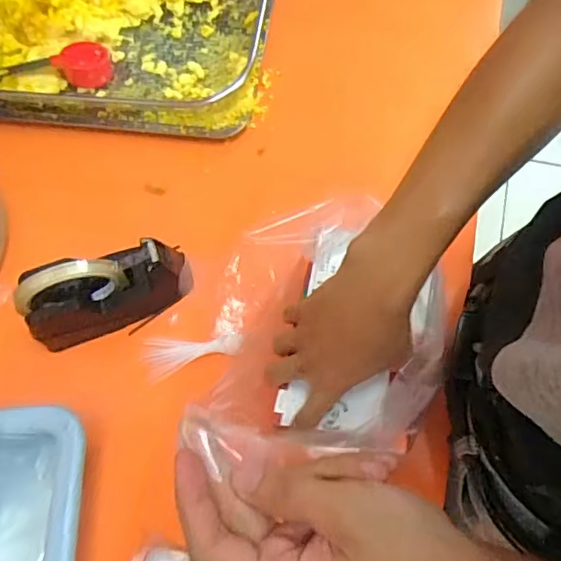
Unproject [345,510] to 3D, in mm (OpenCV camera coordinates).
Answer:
(30, 103, 243)

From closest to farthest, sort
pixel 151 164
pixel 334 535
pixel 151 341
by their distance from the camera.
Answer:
pixel 334 535 < pixel 151 341 < pixel 151 164

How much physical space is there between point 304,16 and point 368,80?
141mm

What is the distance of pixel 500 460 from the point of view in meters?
0.354

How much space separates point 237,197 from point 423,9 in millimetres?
418

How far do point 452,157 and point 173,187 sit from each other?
0.391 m

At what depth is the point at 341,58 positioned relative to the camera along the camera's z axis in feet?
2.398

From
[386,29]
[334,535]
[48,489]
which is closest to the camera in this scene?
[334,535]

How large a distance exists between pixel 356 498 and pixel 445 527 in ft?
0.144

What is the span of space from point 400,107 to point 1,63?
0.511 meters

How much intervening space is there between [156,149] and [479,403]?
473 mm

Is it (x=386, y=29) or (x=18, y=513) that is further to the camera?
(x=386, y=29)

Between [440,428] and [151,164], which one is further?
[151,164]

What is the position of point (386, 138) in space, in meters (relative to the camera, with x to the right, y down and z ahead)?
(0.150, -0.200, 0.715)

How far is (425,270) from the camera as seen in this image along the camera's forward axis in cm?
32.9

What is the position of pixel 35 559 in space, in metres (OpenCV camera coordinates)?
(-0.188, 0.217, 0.461)

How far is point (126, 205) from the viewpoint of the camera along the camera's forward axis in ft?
2.102

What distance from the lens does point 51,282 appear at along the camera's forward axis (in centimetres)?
50.8

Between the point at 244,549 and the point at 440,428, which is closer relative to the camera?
the point at 244,549

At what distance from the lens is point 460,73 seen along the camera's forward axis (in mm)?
731

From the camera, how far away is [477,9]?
2.407ft

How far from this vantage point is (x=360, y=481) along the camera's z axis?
0.254 meters

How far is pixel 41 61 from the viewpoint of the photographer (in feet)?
2.166
